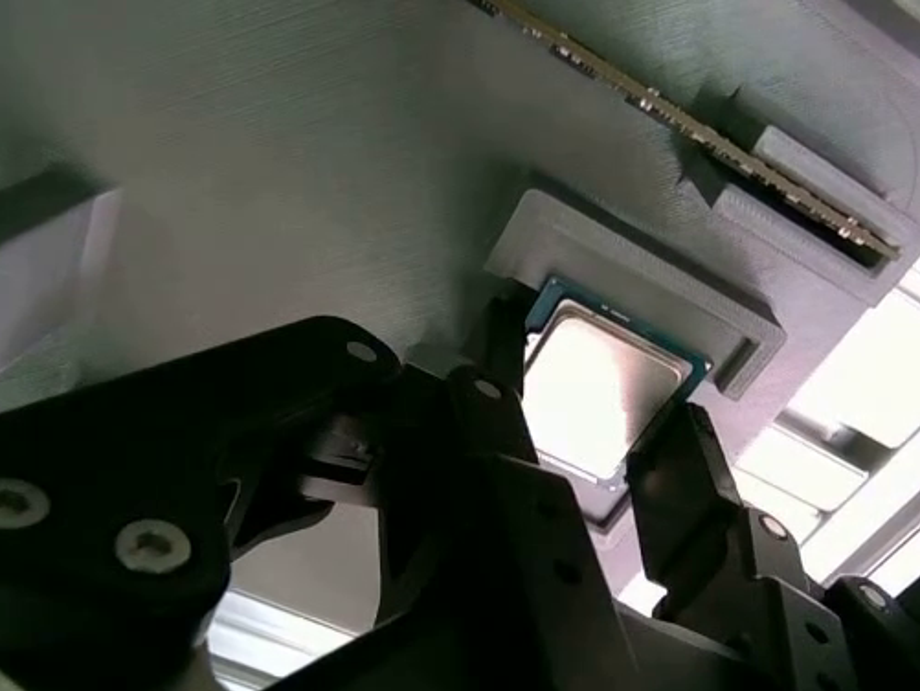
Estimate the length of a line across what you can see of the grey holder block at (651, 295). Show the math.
True size ≈ 5.8 cm
Endpoints: (509, 221), (771, 359)
Size in pixels = sqrt((771 - 509)^2 + (359 - 221)^2) = 296 px
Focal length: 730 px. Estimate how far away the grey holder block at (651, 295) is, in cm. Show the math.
Distance = focal length * true size / size in pixels = 730 * 5.8 / 296 = 14.3 cm
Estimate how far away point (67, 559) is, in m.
0.064
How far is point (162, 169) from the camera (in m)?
0.136
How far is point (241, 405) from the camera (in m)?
0.090
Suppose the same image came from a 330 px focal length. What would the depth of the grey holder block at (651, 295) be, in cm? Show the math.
Distance = focal length * true size / size in pixels = 330 * 5.8 / 296 = 6.5 cm
